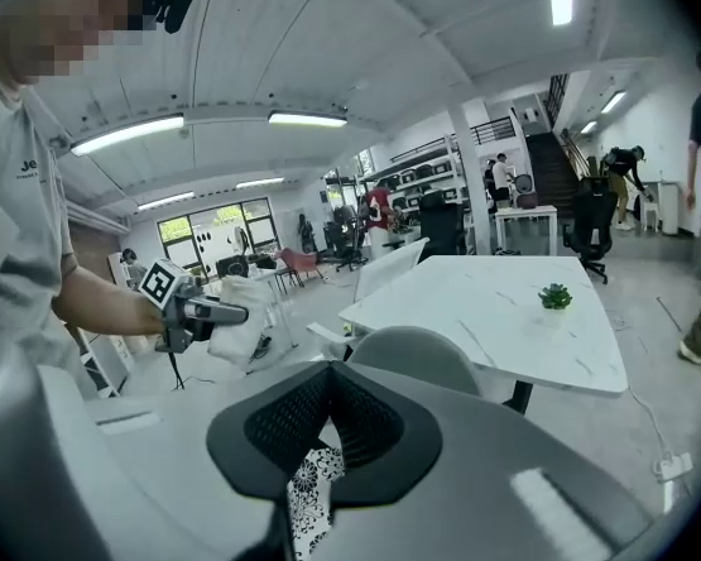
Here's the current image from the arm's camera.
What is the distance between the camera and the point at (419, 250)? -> 0.87 m
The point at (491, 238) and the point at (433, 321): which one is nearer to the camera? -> The point at (433, 321)
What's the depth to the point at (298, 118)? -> 1.87 m
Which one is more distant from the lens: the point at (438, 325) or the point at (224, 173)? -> The point at (224, 173)
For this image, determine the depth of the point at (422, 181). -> 2.81 m
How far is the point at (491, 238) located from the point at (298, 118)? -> 3.53 m
